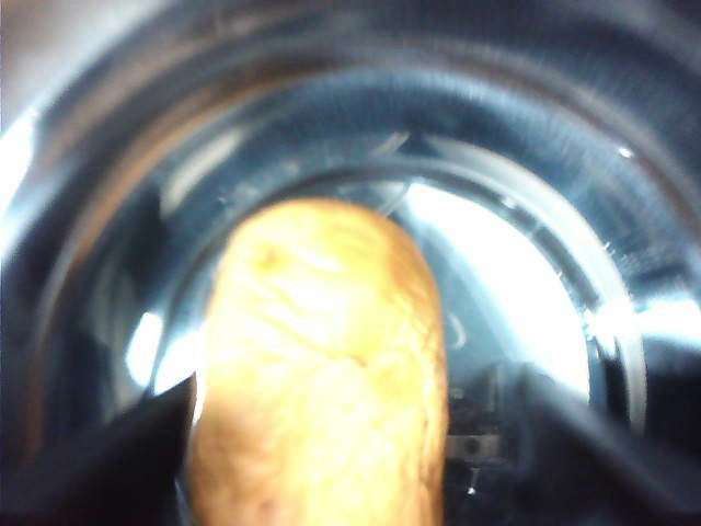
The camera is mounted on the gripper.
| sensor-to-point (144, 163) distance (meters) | 0.118 |
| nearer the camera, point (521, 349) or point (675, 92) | point (675, 92) |
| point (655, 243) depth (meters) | 0.111 |
